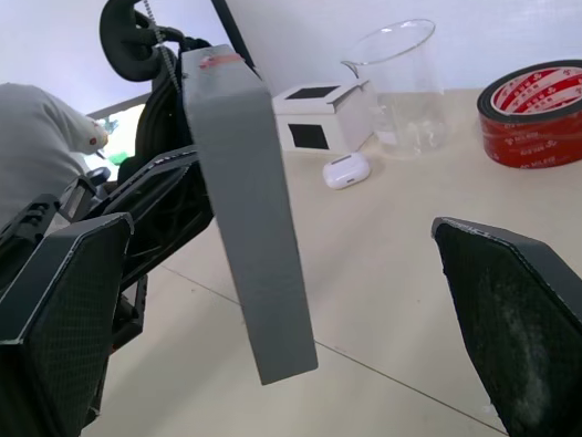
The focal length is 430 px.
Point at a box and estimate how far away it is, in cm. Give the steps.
Location: (324, 115)
Opposite edges: (322, 83), (325, 150)
Span in pixels = √((325 - 322)² + (150 - 83)²) = 67 px
Physical span ≈ 9.0 cm
Distance from the camera = focal length · physical span / span in pixels = 430 · 9.0 / 67 = 57.8 cm
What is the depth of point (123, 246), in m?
0.097
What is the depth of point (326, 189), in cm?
53.3
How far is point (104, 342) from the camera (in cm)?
8.4
